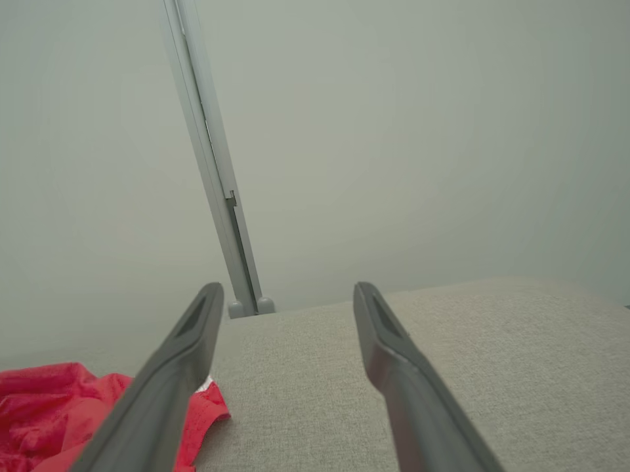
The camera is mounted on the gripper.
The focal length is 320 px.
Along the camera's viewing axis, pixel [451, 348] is 31.6 cm out.
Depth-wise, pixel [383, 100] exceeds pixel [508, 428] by 42.6 cm.
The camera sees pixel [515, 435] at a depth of 21.8 cm.
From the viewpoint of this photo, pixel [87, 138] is 62.7 cm away.
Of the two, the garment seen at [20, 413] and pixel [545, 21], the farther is pixel [545, 21].
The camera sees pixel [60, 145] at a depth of 62.4 cm.
